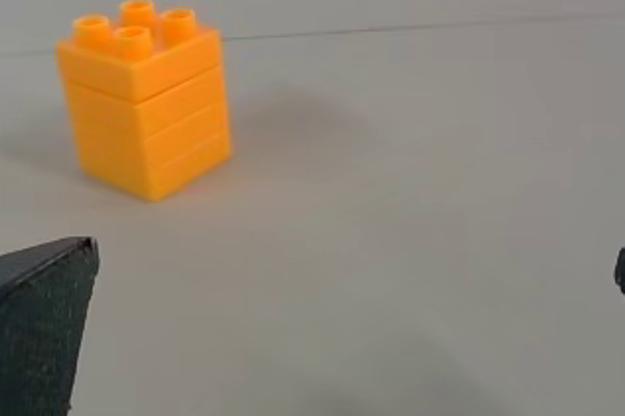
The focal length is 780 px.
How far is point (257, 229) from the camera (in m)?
0.189
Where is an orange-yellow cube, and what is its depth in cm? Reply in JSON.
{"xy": [140, 79], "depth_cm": 19.2}
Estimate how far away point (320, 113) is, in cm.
24.3
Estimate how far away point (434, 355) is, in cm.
14.6
